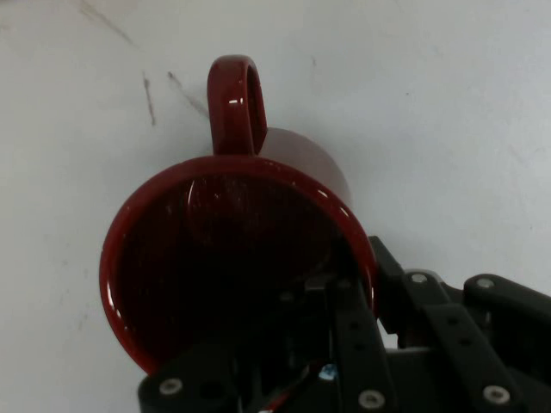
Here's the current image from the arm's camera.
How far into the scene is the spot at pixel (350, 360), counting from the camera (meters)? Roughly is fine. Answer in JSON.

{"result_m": 0.11}

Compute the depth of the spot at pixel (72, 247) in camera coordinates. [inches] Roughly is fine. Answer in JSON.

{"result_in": 13}

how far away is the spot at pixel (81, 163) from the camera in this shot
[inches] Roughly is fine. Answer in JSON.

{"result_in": 12}

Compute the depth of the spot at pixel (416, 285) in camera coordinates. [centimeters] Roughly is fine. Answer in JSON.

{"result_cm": 15}

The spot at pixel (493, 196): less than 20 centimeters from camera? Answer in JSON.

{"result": false}

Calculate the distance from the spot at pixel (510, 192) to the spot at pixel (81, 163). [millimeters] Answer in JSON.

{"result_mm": 237}

